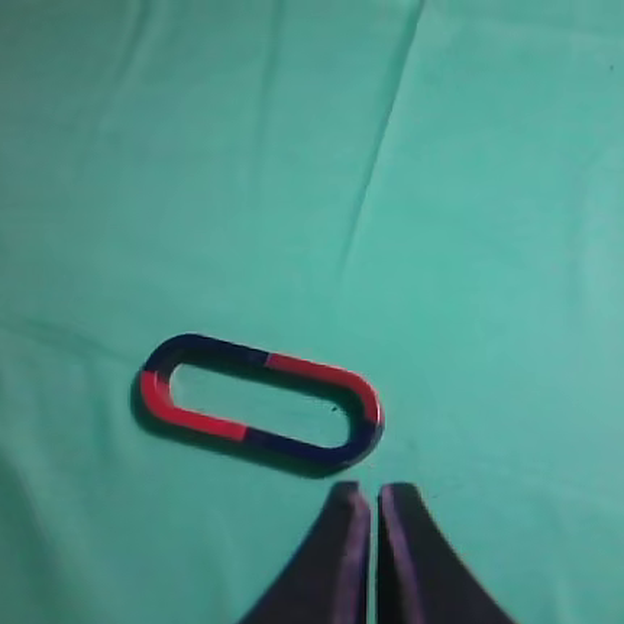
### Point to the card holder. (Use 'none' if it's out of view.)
none

